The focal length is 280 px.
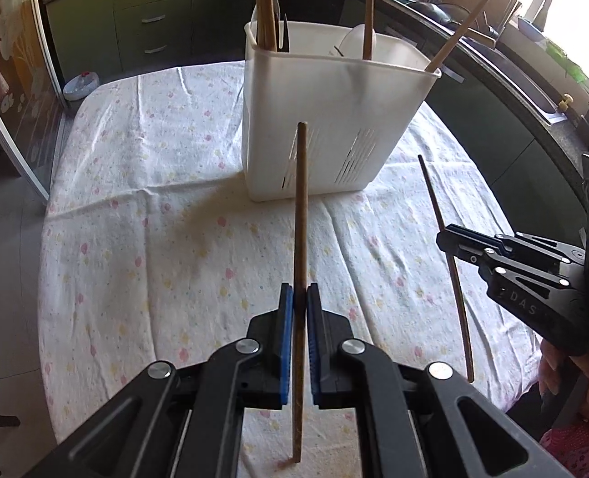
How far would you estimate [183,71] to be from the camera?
1.186 ft

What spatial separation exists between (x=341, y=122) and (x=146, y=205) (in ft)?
0.644

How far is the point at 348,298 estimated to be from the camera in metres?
0.241

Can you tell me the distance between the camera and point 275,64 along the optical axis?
136 mm

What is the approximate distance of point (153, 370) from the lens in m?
0.068

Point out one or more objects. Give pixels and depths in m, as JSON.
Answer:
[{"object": "flowered tablecloth", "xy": [141, 208], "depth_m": 0.244}]

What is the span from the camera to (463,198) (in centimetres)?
33.3

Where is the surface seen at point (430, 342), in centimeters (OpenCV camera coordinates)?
(12.9, 10.0, 23.2)

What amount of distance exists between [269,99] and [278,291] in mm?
150

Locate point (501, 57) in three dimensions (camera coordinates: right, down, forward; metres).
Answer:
(0.777, -0.668, 0.659)

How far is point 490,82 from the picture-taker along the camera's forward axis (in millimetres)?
470

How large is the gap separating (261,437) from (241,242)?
6.61 inches

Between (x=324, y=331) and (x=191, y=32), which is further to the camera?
(x=191, y=32)

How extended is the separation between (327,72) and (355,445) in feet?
0.904

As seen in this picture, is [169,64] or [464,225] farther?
[169,64]

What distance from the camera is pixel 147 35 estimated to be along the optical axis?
1170 mm

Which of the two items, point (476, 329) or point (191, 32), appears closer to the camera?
point (476, 329)

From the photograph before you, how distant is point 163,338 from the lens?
0.645 feet
